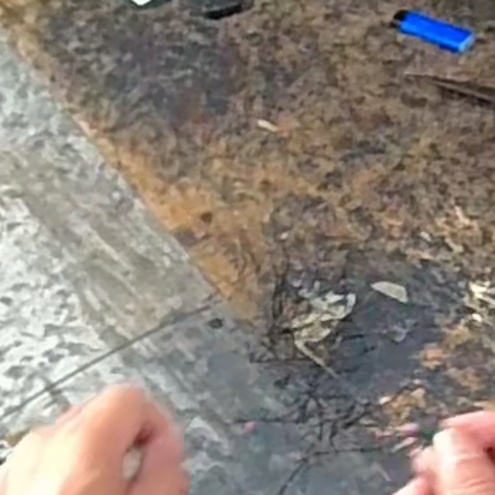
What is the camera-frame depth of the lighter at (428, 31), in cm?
79.0
